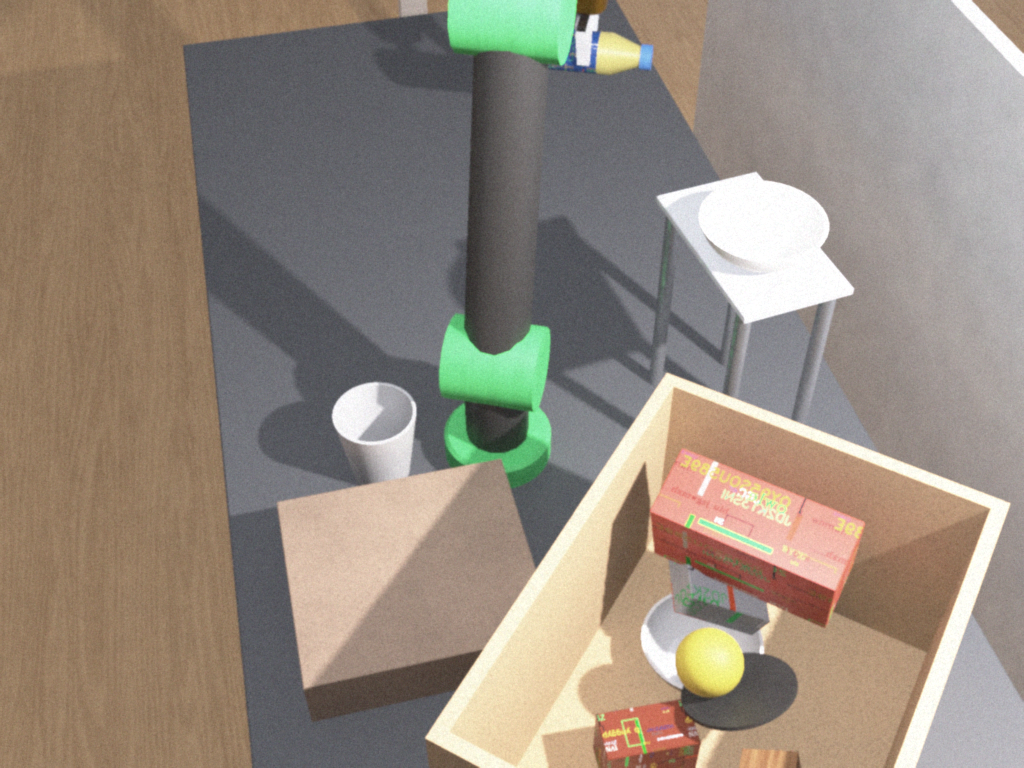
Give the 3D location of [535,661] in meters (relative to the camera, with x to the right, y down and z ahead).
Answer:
(0.019, 0.224, 0.991)

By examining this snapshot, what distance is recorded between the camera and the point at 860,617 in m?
1.152

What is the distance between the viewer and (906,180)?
1.506 meters

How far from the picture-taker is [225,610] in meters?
2.079

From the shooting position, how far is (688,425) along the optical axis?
1.098 metres

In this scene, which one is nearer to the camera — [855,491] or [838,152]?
[855,491]

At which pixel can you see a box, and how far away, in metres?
[754, 537], 0.996 metres

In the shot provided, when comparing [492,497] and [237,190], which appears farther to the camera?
[237,190]

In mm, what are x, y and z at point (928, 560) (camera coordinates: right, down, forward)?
(358, 152, 1055)

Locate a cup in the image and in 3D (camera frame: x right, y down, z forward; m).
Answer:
[376,423], at (-0.142, 0.042, 1.292)

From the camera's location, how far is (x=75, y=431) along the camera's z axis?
7.744 feet

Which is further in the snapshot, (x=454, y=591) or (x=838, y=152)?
(x=838, y=152)

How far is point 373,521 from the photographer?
1175 mm

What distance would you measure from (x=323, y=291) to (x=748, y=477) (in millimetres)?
661

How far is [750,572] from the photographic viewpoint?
1024 mm

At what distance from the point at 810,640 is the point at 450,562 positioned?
344mm

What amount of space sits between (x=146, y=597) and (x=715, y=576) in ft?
4.315

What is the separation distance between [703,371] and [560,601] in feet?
1.563

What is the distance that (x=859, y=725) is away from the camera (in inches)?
42.79
